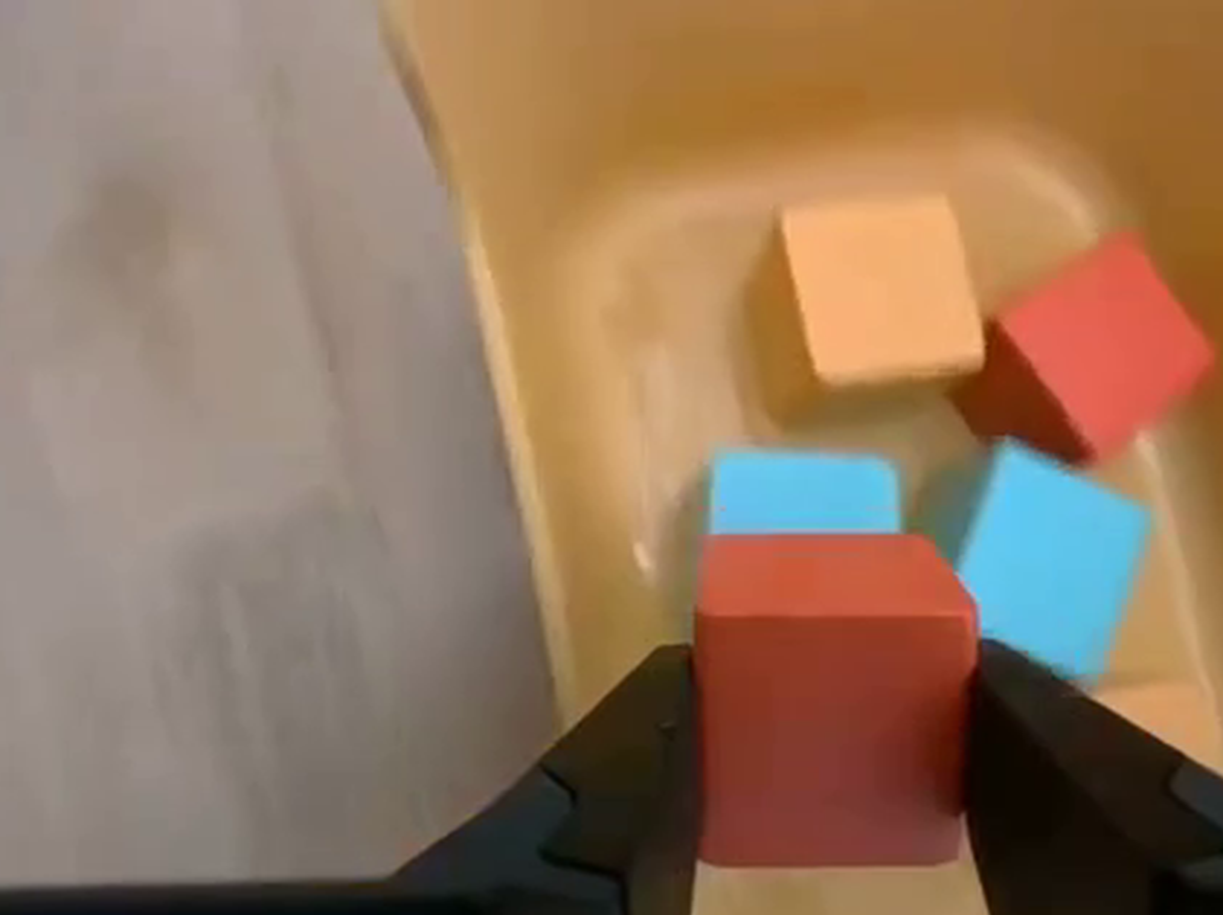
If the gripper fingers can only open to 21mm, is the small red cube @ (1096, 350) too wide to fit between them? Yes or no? yes
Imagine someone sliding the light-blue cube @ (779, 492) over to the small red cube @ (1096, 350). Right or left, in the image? right
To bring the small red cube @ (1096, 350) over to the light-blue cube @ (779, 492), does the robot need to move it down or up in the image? down
